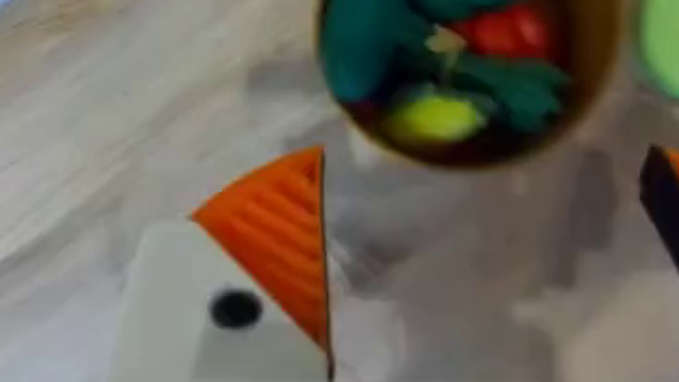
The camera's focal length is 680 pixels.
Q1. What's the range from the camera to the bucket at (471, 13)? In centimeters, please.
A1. Somewhere near 32.0 cm.

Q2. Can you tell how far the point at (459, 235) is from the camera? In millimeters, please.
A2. 404 mm from the camera.

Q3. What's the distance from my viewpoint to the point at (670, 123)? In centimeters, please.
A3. That's 39.2 cm.

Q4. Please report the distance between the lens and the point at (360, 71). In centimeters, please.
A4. 30.7 cm.

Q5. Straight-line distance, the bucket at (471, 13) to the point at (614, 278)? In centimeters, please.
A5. ~18.3 cm

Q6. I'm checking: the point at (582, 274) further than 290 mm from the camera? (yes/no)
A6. Yes

